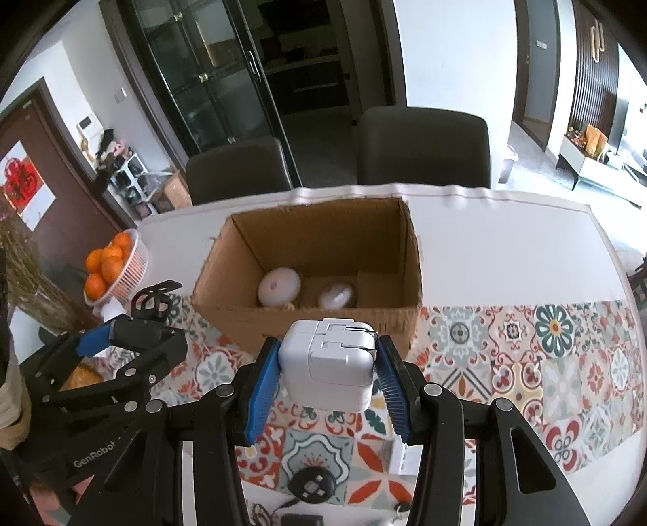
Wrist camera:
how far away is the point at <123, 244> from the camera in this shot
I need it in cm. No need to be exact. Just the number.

52

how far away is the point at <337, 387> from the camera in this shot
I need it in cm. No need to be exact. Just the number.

10

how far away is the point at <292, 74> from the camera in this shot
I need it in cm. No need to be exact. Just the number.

225

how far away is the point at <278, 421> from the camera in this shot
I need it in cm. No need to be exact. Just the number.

30

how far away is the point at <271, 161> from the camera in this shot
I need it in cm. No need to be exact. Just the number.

57

